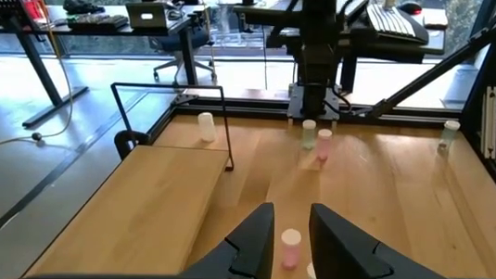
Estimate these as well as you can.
Q1. tool tip to the pink bottle, distance please
(in cm) Format: JSON
A1. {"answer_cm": 30.4}

